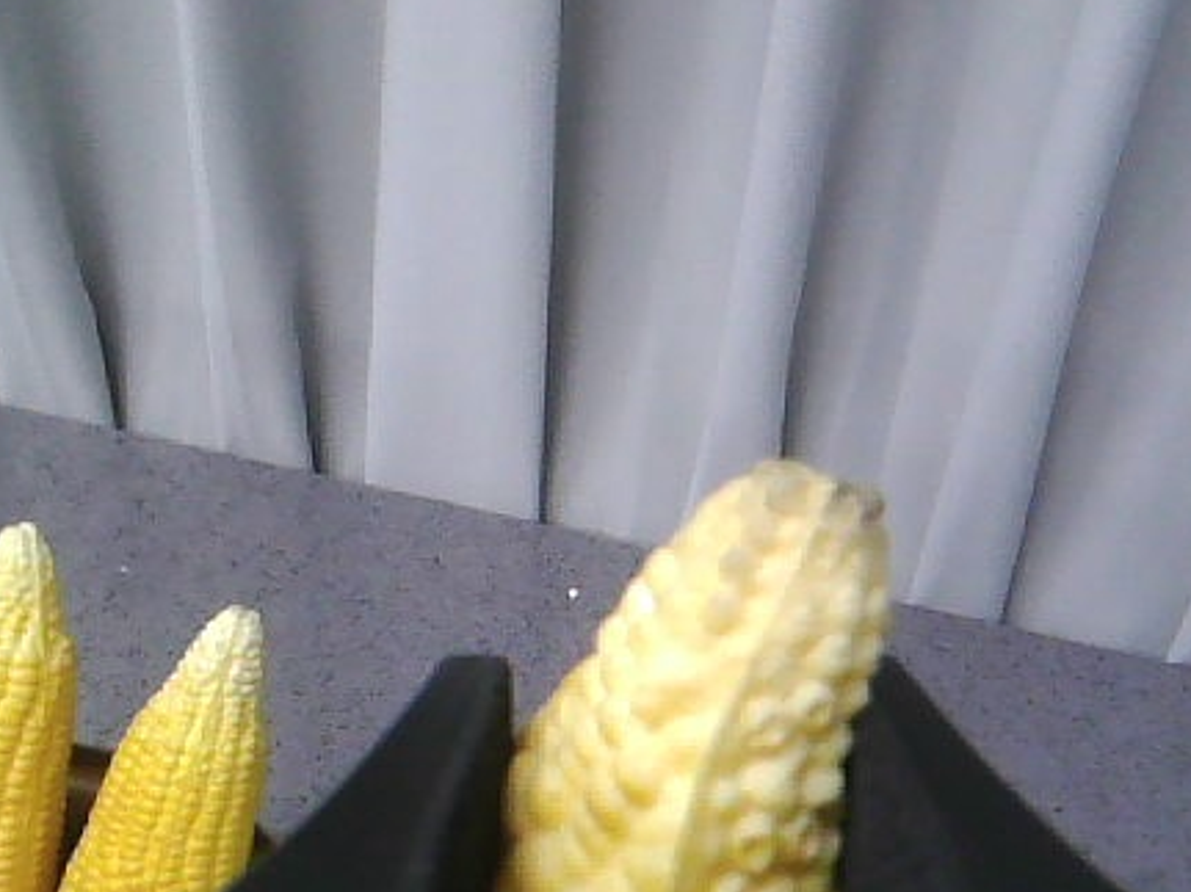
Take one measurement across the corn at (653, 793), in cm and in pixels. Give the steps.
Physical size ~ 2.4 cm
Endpoints: (510, 779), (837, 812)
Apparent size = sqrt((837 - 510)**2 + (812 - 779)**2) = 329 px
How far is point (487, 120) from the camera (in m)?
0.62
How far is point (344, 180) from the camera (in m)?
0.68
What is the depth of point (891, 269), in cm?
63.8
